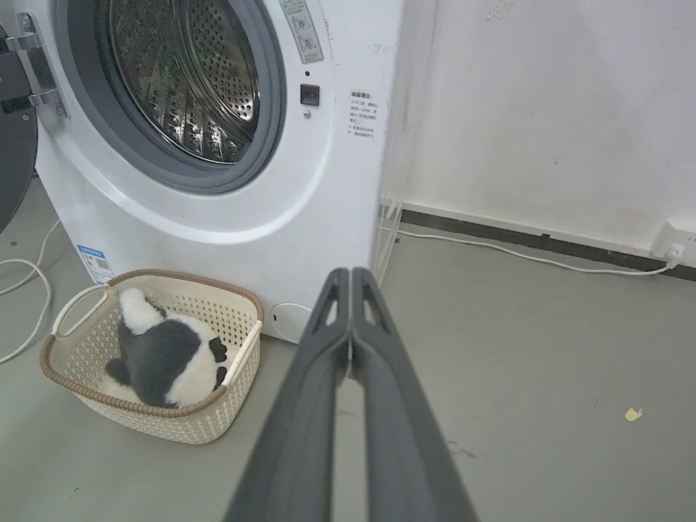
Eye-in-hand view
The point at (505, 386) — depth? Answer in a sentence. Answer: Seen from the camera, the point at (505, 386) lies at a depth of 67.4 cm.
Which is farther from the spot the photo was taken from, the point at (430, 129) or the point at (554, 58)? Answer in a sentence. Answer: Comparing how far the point at (430, 129) and the point at (554, 58) are from the camera, the farther is the point at (430, 129).
Guess how far the point at (462, 365) is from the lens. Answer in a sentence. Answer: The point at (462, 365) has a depth from the camera of 70.7 cm.
Using depth, how far is the point at (294, 128) from the point at (563, 259)? Answer in a sentence. Answer: The direct distance between the point at (294, 128) and the point at (563, 259) works out to 84.9 cm.
How far away does the point at (19, 250) sit from the point where this was shot? Answer in a sentence. Answer: The depth of the point at (19, 250) is 89.6 cm.
Work out how far the point at (505, 386) is from the point at (430, 129). Answer in a sentence. Answer: The segment joining the point at (505, 386) and the point at (430, 129) has a length of 60.9 cm.
Give the 3D distance separating the point at (554, 58) and the point at (462, 365). Answer in a sentence. Answer: The distance of the point at (554, 58) from the point at (462, 365) is about 65.9 cm.
Which is nearest the camera out of the point at (294, 128) and the point at (563, 259)? Answer in a sentence. Answer: Depth-wise, of the point at (294, 128) and the point at (563, 259), the nearer is the point at (294, 128).
